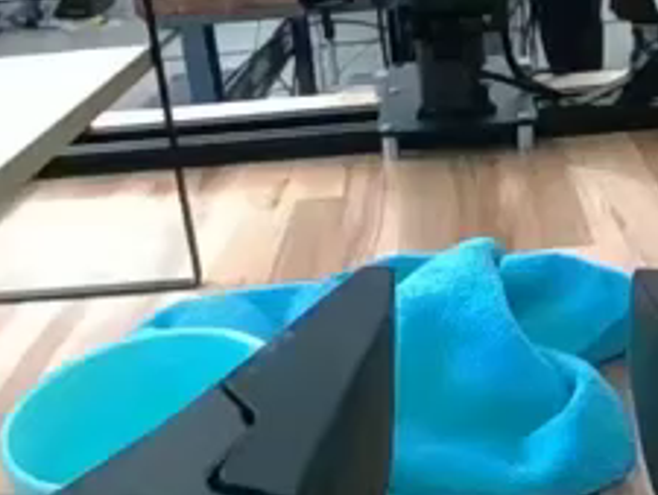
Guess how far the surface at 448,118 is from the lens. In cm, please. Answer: 75.0cm
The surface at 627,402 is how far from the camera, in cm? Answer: 40.9cm
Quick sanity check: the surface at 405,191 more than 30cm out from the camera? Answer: yes
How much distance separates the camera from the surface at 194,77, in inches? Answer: 76.1in
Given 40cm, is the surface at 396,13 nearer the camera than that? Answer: no
